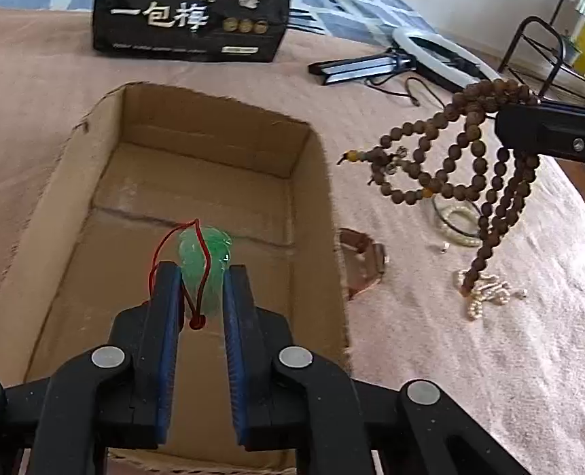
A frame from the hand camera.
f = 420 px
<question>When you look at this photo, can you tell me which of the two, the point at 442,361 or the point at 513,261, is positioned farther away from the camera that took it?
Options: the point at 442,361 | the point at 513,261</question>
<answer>the point at 513,261</answer>
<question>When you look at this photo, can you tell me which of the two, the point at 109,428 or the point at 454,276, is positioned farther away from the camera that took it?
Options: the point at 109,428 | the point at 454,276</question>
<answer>the point at 454,276</answer>
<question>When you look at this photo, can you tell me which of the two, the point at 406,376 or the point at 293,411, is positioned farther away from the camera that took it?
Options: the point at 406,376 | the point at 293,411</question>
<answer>the point at 406,376</answer>
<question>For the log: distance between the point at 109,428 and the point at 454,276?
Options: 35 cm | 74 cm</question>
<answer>35 cm</answer>
